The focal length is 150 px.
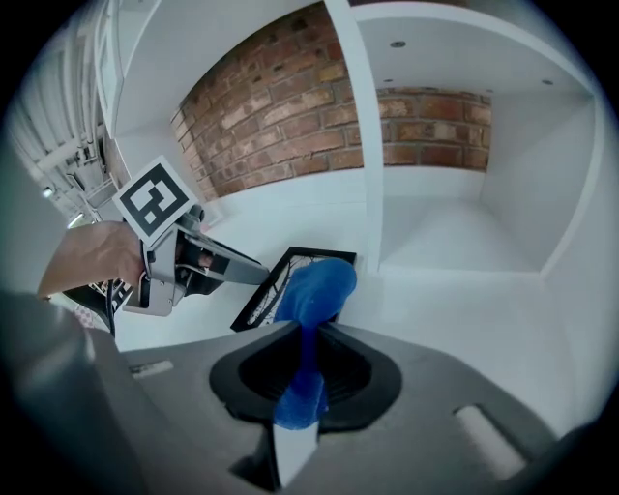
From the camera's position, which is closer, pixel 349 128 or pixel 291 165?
pixel 349 128

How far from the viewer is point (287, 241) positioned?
0.941ft

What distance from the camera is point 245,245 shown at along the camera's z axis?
1.057ft

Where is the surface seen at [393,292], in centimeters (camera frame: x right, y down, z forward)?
(9.5, 5.3, 15.2)

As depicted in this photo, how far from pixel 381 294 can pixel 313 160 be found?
1.316 ft

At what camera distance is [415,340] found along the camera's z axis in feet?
0.349

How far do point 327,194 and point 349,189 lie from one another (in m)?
0.060

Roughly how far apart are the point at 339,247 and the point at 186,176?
2.259 feet

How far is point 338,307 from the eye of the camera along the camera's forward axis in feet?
0.358

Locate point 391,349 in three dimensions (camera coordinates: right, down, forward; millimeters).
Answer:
(40, 51, 59)

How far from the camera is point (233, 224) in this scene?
45.7 centimetres

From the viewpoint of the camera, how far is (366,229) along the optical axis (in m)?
0.256

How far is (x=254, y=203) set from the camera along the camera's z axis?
1.571 ft

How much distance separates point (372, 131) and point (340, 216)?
232mm

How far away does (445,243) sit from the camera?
0.560 feet

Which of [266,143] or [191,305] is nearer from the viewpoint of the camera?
[191,305]

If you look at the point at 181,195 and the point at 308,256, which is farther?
the point at 308,256

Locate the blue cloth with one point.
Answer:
(314, 291)
